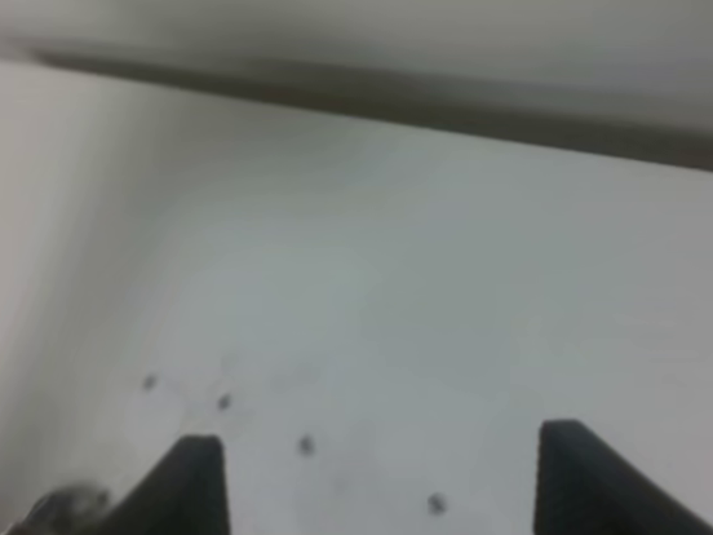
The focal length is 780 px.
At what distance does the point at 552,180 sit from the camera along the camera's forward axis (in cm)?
40.8

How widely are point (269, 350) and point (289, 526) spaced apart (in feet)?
0.330

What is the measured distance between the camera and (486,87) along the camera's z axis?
1.565 feet

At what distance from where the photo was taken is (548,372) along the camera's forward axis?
1.256 ft

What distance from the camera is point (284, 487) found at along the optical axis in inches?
17.39

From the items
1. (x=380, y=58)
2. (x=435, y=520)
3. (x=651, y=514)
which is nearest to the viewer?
(x=651, y=514)

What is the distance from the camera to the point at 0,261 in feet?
2.051

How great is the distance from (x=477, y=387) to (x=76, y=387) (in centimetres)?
29.5

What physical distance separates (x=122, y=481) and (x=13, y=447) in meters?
0.113

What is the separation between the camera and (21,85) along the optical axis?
67.5 centimetres

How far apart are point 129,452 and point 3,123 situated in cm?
33.2

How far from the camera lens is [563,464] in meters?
0.112

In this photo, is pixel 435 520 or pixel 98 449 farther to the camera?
pixel 98 449

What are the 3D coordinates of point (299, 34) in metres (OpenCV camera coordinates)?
(-0.035, -0.143, 0.485)

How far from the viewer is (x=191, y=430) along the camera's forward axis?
484 mm

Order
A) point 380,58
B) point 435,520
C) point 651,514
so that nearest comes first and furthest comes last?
point 651,514 < point 435,520 < point 380,58

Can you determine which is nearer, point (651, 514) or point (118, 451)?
point (651, 514)

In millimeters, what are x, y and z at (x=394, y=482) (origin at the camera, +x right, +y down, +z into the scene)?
(20, 111, 409)

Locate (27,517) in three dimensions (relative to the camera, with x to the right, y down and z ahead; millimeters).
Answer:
(-210, 160, 505)

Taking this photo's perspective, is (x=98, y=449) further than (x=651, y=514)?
Yes

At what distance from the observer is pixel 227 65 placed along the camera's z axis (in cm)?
56.5

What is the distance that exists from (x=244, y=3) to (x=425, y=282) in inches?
7.80

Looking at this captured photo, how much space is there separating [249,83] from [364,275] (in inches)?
8.54
